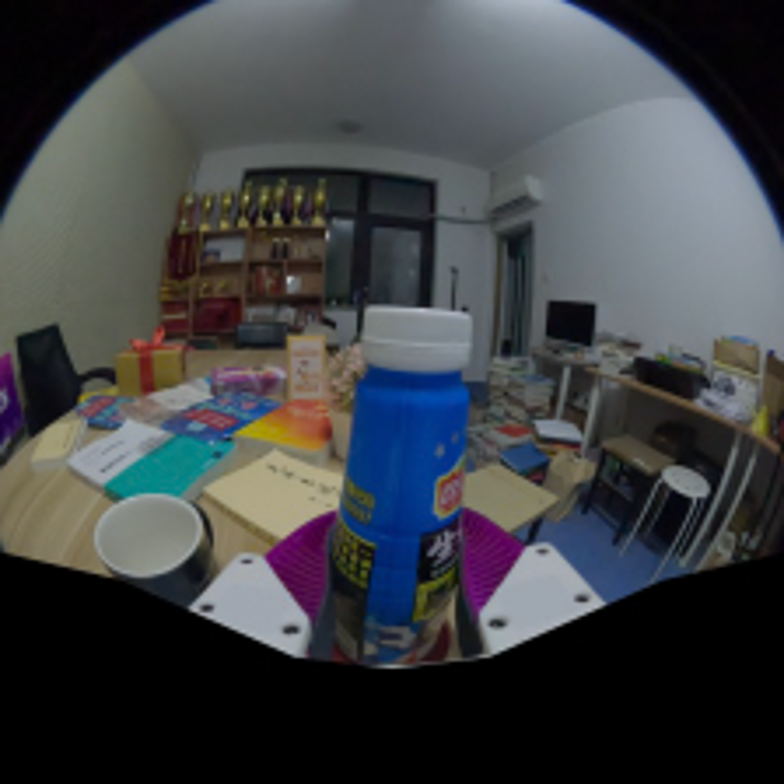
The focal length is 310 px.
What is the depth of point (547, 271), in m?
2.601
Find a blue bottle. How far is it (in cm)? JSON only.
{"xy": [404, 491], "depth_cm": 8.8}
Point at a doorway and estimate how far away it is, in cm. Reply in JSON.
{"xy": [386, 246], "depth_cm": 337.2}
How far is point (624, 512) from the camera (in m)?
1.410
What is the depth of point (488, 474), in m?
1.031
